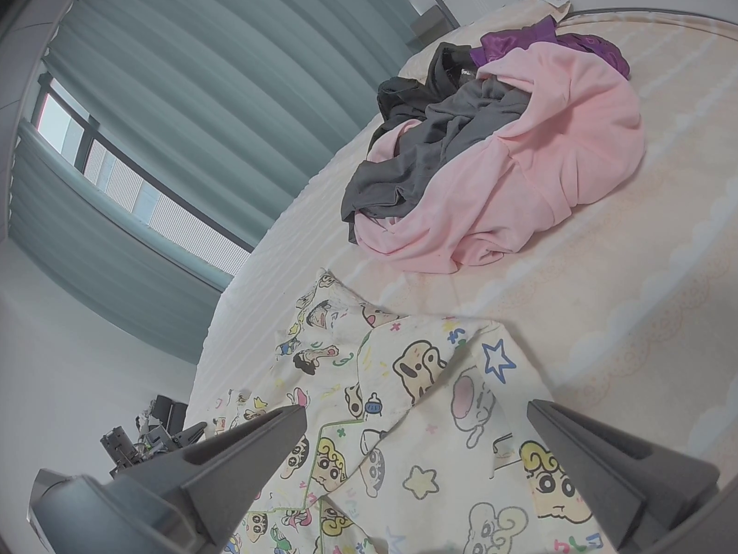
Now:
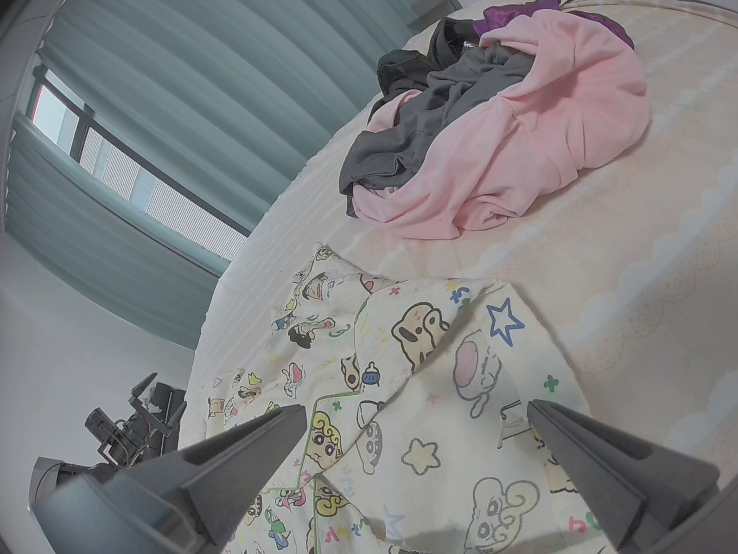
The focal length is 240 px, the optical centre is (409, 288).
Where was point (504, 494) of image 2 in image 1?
[496, 518]
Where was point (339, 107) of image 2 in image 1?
[339, 125]
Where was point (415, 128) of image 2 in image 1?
[414, 161]
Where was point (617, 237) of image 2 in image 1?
[607, 276]
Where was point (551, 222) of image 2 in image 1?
[545, 260]
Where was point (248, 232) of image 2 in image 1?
[250, 248]
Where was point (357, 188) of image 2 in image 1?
[358, 216]
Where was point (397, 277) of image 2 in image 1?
[398, 310]
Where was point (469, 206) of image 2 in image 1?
[466, 242]
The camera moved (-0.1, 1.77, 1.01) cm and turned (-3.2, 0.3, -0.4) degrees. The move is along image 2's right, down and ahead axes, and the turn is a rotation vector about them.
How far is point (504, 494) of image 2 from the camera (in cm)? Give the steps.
Match in image 1: (496, 518)
Lens distortion: too large to triangulate
Estimated depth ≈ 9.2 cm
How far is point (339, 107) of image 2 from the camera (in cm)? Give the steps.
Match in image 1: (339, 125)
Lens distortion: too large to triangulate
Estimated depth ≈ 110.7 cm
